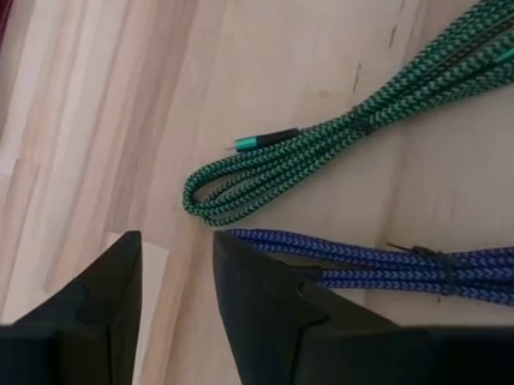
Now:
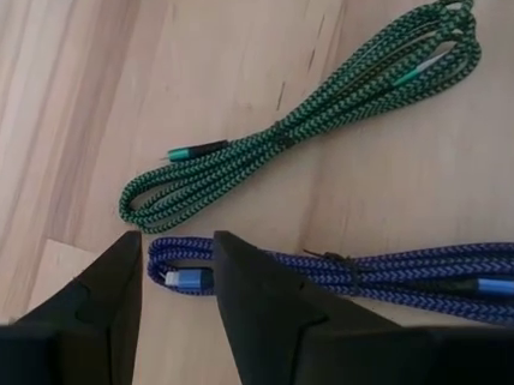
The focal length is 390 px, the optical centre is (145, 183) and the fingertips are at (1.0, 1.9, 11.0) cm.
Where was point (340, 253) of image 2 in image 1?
[430, 247]
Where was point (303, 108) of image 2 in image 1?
[384, 91]
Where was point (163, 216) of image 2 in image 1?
[230, 208]
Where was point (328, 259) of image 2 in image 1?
[416, 254]
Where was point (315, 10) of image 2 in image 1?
out of view
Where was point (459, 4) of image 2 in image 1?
out of view
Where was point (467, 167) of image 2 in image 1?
out of view
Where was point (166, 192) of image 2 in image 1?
[232, 183]
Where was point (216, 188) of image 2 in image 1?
[287, 179]
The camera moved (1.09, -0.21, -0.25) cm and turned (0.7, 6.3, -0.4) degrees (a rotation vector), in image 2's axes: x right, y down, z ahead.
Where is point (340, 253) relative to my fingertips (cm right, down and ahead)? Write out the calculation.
Same point in image 1: (430, 247)
Lens distortion: small
With the camera's turn undone = (430, 247) rotated by (-0.7, -6.3, 0.4) degrees = (369, 249)
Parallax in x = 369 − 340 = 29 px
Pixels from centre = 369 − 145 = 224 px
Depth = (focal length × move right − pixels from centre × move ahead) / parallax = (390 × 1.09 − 224 × (-0.25)) / 29 = (425.1 − (-56)) / 29 = 481.1 / 29 = 16.6 cm
Right of the camera = (x − centre x) × depth / focal length = (340 − 145) × 16.6 / 390 = 8.3 cm
Down from the camera = (y − centre y) × depth / focal length = (253 − 183) × 16.6 / 390 = 3.0 cm
From the fingertips = (right, down, depth) − fingertips = (8.3, 3.0, 16.6) − (1.0, 1.9, 11.0) = (7.3, 1.1, 5.6) cm
Is that point where the fingertips would close? no
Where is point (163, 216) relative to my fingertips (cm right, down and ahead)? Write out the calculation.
Same point in image 1: (230, 208)
Lens distortion: small
With the camera's turn undone = (230, 208) rotated by (-0.7, -6.3, 0.4) degrees = (186, 213)
Parallax in x = 186 − 163 = 23 px
Pixels from centre = 186 − 145 = 41 px
Depth = (focal length × move right − pixels from centre × move ahead) / parallax = (390 × 1.09 − 41 × (-0.25)) / 23 = (425.1 − (-10.25)) / 23 = 435.35 / 23 = 18.9 cm
Right of the camera = (x − centre x) × depth / focal length = (163 − 145) × 18.9 / 390 = 0.9 cm
Down from the camera = (y − centre y) × depth / focal length = (216 − 183) × 18.9 / 390 = 1.6 cm
From the fingertips = (right, down, depth) − fingertips = (0.9, 1.6, 18.9) − (1.0, 1.9, 11.0) = (-0.1, -0.3, 7.9) cm
Is that point where the fingertips would close? no
